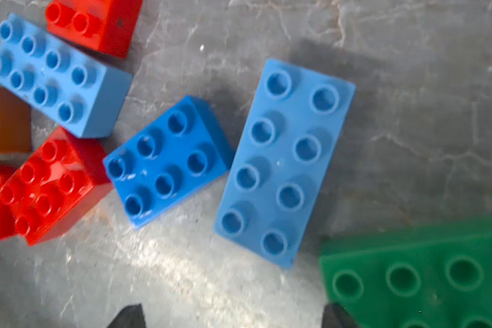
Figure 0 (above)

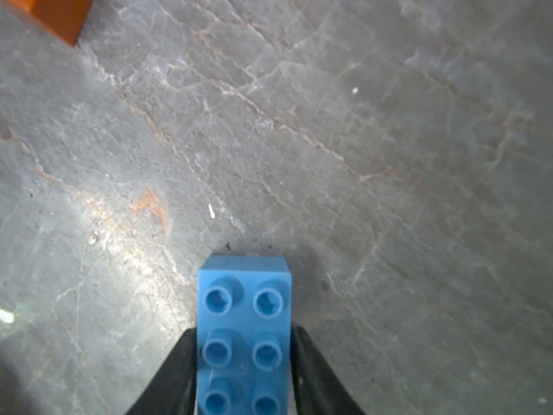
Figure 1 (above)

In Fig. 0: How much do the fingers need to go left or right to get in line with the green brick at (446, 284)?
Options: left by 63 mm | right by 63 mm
right by 63 mm
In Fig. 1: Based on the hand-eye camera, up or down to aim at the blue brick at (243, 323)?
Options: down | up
up
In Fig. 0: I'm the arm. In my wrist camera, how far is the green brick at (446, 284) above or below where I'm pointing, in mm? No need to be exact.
Up by 10 mm.
